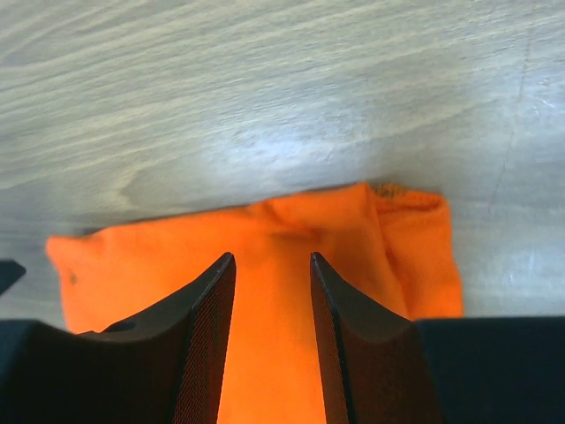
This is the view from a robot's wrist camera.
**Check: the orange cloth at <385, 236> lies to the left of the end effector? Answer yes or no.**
no

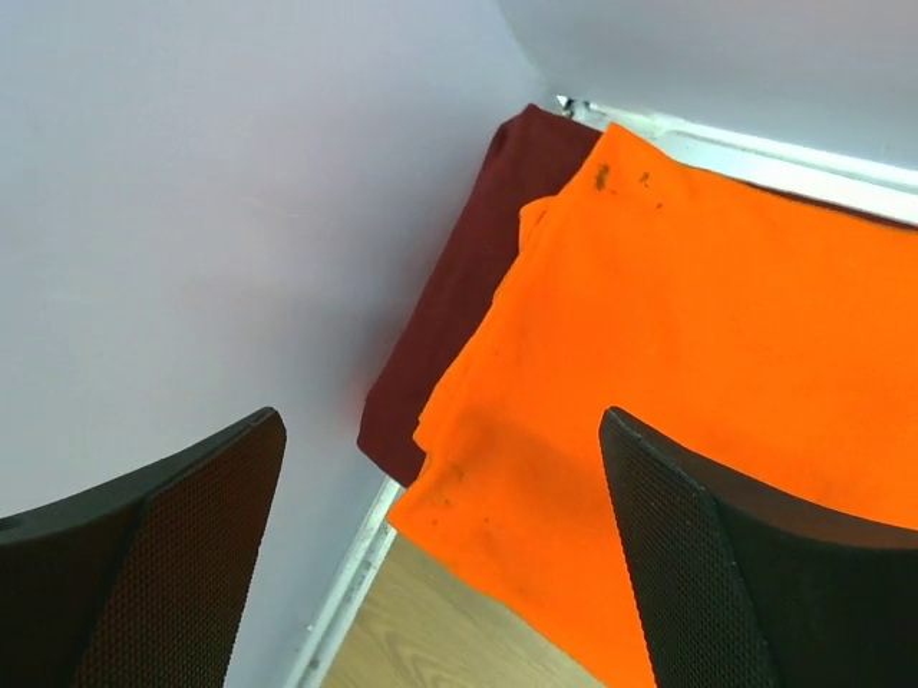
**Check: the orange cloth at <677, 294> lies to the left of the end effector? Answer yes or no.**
no

